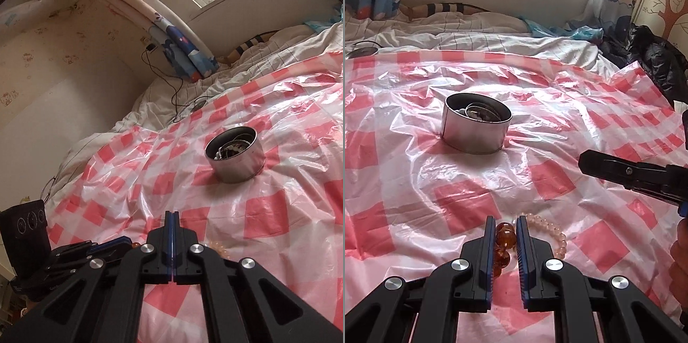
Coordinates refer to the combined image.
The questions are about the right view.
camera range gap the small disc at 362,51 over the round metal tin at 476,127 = 0.147 m.
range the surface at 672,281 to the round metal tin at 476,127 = 0.321 m.
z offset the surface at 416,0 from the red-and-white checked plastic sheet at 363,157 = 0.474 m.
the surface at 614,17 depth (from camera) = 1.023 m.
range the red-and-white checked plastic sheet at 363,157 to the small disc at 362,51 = 0.438 m.
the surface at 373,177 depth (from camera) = 0.201 m.
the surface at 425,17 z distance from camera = 0.687 m.
